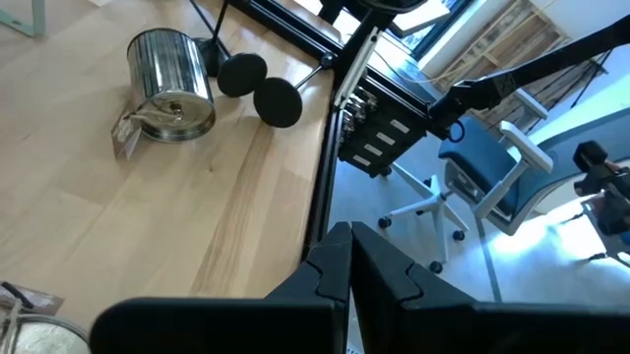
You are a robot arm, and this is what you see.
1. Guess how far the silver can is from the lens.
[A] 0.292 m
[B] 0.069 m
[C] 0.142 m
A
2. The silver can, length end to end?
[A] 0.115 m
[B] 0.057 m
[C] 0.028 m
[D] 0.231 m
A
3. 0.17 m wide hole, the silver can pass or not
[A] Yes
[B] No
A
